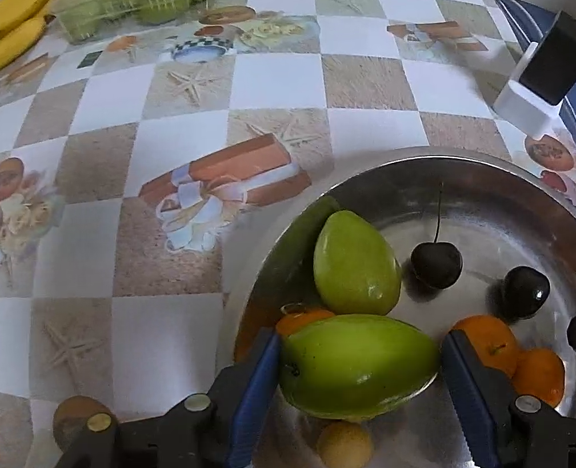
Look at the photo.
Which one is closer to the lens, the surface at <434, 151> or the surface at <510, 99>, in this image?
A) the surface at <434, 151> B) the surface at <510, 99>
A)
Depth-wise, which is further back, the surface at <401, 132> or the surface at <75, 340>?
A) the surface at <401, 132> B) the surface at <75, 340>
A)
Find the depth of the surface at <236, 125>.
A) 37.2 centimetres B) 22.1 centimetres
B)
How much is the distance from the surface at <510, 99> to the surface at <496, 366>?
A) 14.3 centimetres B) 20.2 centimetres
B)
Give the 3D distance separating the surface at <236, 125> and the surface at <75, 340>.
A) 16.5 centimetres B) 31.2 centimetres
A)
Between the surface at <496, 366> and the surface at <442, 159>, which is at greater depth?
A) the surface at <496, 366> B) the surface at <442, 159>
B)
